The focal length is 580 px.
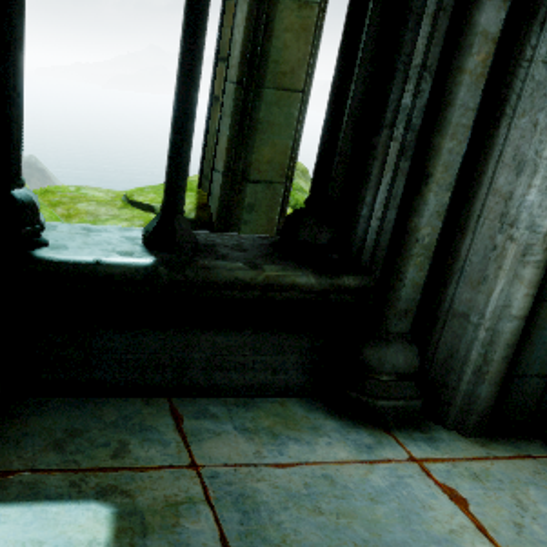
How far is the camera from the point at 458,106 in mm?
2910

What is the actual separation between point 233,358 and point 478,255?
1.32 meters

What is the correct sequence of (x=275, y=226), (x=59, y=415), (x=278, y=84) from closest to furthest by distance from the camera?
(x=59, y=415) → (x=278, y=84) → (x=275, y=226)

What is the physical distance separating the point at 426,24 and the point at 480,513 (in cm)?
216

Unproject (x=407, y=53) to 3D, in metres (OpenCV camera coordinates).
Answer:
(0.58, -1.00, 2.97)

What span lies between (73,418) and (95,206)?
5607 mm

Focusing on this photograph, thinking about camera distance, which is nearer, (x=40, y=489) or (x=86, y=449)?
(x=40, y=489)

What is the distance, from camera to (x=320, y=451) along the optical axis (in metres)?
2.81

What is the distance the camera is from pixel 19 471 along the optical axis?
217 cm

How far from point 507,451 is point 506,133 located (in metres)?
1.56

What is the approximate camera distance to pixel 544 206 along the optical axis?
292cm

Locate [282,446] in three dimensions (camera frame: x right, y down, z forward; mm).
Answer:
(24, 832, 2780)

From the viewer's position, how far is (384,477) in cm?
272

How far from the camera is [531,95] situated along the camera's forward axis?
289 cm

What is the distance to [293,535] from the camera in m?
2.21

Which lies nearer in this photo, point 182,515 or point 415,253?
point 182,515

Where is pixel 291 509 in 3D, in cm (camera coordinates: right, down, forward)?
(6, 97, 235)

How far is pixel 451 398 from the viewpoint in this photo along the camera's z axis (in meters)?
3.25

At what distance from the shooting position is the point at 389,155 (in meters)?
3.07

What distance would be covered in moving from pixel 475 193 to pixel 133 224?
16.2 ft

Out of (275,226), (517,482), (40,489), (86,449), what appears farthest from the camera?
(275,226)

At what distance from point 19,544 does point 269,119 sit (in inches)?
228
